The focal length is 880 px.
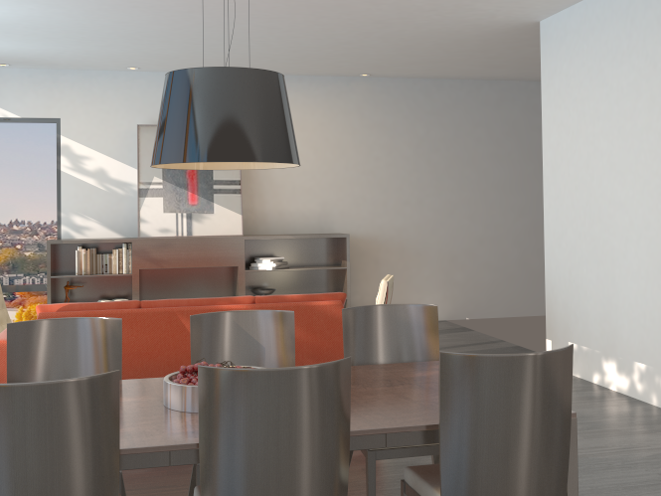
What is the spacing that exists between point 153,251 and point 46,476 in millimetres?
7603

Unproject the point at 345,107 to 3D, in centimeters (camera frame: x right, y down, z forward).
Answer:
(19, -178, 1110)

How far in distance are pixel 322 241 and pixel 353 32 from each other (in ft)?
10.8

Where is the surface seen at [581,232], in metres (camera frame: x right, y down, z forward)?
(2.10, -0.13, 7.27)

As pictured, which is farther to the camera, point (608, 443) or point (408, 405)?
point (608, 443)

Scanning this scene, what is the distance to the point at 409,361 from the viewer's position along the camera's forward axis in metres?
4.30

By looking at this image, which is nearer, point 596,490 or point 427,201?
point 596,490

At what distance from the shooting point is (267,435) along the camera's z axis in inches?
104

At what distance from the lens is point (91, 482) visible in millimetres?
2604

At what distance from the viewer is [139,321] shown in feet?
19.4

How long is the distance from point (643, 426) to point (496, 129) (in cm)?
643

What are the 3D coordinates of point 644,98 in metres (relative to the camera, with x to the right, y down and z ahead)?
(2.28, -1.08, 6.26)

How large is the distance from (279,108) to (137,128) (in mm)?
7546

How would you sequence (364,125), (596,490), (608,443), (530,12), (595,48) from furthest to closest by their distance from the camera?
(364,125)
(530,12)
(595,48)
(608,443)
(596,490)

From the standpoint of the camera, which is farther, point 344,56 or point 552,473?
point 344,56

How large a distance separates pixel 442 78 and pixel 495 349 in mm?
3949

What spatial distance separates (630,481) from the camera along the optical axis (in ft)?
15.1

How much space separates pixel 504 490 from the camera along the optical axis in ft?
9.35

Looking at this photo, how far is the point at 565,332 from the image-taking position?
7.64m

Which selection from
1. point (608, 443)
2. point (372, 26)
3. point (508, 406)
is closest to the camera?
point (508, 406)

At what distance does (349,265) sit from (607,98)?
14.5ft

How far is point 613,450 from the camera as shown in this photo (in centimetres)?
517

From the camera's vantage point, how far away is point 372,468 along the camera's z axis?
3731 millimetres
